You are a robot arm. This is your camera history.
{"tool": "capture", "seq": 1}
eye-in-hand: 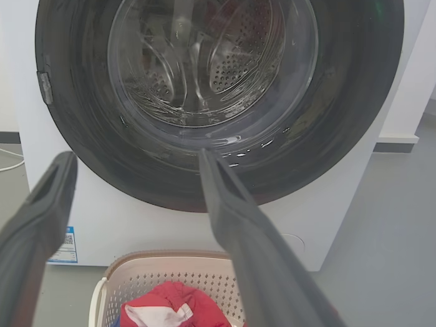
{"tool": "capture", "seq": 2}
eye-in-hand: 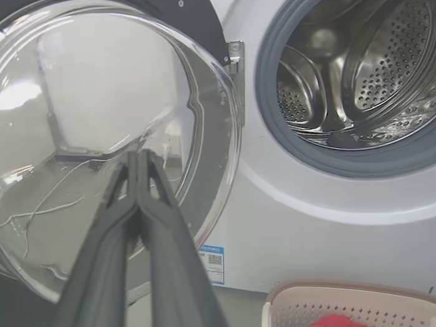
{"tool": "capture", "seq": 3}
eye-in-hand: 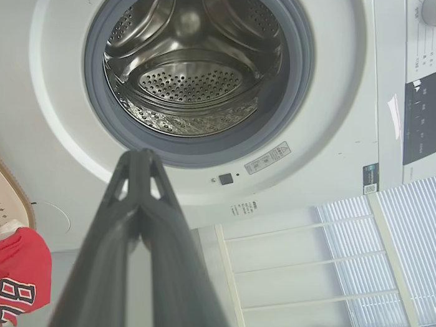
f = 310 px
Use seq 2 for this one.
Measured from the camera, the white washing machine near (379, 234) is 59.2 centimetres away.
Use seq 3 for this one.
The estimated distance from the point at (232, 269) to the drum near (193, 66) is 163.4 centimetres.
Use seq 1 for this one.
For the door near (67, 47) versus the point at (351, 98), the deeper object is the point at (351, 98).
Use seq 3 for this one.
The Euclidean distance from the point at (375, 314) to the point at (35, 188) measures 191.4 centimetres.
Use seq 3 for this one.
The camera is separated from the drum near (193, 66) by 83.0 centimetres.
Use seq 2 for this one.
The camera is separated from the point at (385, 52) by 81.0 centimetres.
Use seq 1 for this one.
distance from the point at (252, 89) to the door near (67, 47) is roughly 31.0 centimetres
